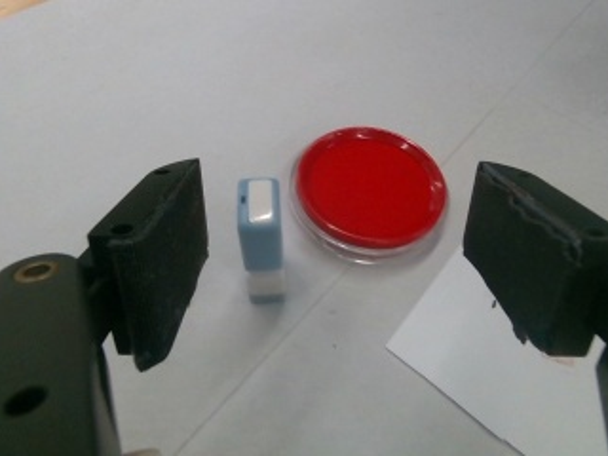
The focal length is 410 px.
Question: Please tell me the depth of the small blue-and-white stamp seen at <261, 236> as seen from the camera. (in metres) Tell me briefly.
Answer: Roughly 0.147 metres.

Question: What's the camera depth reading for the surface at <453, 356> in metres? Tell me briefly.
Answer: Looks like 0.173 metres.

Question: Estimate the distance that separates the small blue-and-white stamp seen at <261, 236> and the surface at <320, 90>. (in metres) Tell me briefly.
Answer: Around 0.149 metres.

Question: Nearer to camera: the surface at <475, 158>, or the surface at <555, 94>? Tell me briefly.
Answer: I'd say the surface at <475, 158>.

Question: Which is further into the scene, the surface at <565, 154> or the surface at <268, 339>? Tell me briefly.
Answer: It's the surface at <565, 154>.

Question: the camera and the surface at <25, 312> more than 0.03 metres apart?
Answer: yes

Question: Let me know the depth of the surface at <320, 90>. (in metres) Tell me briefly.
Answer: I'd say 0.263 metres.

